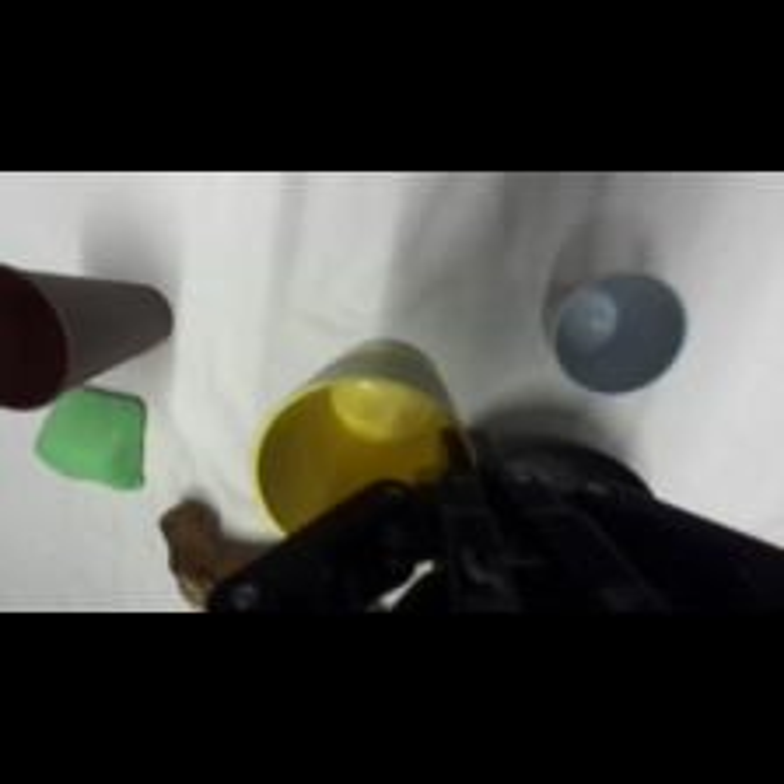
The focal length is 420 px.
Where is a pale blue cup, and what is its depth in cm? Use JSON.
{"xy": [617, 330], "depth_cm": 32.1}
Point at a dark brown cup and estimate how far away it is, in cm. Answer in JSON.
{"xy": [78, 330], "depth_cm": 26.0}
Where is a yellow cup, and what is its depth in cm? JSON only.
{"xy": [351, 446], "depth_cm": 20.5}
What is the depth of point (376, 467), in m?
0.200
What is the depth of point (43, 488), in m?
0.447
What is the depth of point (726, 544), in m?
0.092
